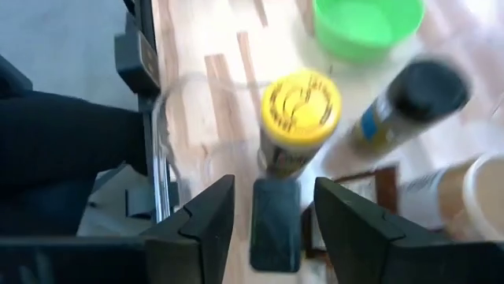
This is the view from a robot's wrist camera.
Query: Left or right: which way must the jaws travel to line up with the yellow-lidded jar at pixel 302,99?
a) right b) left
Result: a
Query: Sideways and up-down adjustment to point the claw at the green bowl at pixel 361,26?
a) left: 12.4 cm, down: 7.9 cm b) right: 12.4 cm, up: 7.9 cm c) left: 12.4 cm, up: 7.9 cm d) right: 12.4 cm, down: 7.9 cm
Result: b
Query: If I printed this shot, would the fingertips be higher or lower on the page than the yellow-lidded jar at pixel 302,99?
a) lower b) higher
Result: a
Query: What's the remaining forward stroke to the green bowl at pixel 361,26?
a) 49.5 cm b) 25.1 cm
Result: b
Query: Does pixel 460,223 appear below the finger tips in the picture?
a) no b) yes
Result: b
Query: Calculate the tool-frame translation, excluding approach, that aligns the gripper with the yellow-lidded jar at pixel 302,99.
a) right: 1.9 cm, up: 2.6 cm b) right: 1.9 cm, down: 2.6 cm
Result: a
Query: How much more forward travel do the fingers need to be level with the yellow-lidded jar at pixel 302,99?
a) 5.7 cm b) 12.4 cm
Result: a
